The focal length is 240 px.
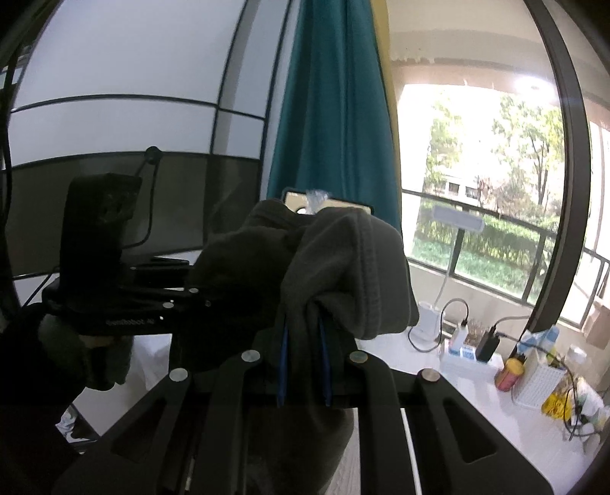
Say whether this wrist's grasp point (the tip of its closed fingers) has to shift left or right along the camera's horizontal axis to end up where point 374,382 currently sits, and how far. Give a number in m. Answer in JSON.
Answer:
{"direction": "right", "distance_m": 0.021}

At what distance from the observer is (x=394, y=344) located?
19.33 inches

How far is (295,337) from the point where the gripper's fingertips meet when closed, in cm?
3.2

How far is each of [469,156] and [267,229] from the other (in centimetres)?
202.8

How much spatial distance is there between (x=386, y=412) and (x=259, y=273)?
0.115m

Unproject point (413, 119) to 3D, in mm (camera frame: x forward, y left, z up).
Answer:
(1636, -967, 1162)

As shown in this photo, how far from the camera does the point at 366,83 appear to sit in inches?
18.02

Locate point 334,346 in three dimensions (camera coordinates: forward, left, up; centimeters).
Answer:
(8.3, -1.2, -3.6)

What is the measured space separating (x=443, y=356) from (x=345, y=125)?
2.083ft

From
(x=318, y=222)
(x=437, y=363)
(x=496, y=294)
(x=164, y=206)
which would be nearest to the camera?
(x=318, y=222)

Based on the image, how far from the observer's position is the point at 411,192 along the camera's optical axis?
187.8cm

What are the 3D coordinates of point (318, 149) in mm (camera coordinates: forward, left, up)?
(680, -47, 323)

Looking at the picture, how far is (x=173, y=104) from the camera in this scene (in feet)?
1.325

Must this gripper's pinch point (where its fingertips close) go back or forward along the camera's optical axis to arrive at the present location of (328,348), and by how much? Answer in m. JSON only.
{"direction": "back", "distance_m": 0.048}

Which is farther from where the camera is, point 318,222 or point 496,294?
point 496,294

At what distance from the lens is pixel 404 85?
1540 mm

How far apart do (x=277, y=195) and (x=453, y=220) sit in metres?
0.485

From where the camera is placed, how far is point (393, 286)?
0.110 m

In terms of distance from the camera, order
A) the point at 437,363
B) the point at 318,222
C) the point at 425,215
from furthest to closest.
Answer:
the point at 425,215, the point at 437,363, the point at 318,222

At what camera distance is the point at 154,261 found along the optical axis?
181 mm

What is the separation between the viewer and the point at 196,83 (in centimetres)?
42.0

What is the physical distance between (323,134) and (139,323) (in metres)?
0.676

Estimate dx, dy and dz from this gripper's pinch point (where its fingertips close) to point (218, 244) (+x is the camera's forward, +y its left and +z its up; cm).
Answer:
(4.1, 6.6, 4.3)

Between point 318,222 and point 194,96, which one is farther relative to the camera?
point 194,96

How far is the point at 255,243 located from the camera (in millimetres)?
149

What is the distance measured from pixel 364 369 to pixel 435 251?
2089mm
